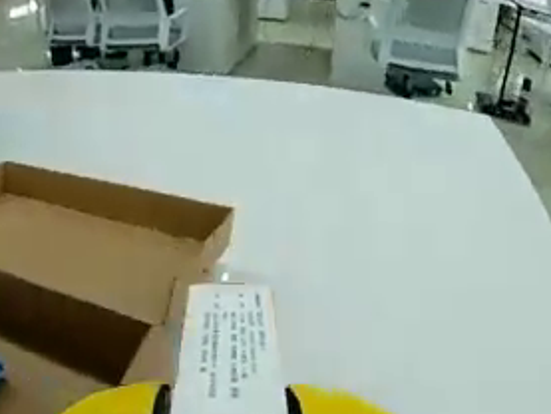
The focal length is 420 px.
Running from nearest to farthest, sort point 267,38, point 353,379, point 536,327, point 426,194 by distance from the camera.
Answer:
1. point 353,379
2. point 536,327
3. point 426,194
4. point 267,38

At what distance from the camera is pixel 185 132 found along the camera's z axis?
0.690m

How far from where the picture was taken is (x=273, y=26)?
430.2 cm

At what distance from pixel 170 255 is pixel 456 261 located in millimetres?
328

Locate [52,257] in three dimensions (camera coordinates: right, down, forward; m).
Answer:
(-0.189, 0.045, 0.321)

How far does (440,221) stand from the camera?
20.85 inches

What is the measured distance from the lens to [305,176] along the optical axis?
0.597 m

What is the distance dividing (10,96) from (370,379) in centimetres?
97.2

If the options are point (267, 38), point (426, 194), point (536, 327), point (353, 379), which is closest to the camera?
point (353, 379)

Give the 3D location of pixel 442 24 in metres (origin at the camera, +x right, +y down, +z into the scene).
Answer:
(0.893, -0.919, 1.909)

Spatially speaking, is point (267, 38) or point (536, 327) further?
point (267, 38)

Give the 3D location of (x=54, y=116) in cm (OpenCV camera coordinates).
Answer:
(-43.5, -18.2, 74.0)

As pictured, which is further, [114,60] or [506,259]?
[114,60]

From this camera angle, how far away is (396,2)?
1.881 metres

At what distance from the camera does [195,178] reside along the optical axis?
578mm

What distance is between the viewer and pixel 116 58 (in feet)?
9.391

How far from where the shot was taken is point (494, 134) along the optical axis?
78.8 cm

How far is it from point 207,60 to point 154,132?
2.457 metres

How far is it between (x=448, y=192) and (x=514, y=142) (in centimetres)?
247.6

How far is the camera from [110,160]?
0.606 metres

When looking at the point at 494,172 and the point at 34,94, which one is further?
the point at 34,94

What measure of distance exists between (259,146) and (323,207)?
0.599 feet

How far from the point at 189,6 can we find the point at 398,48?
1.544m
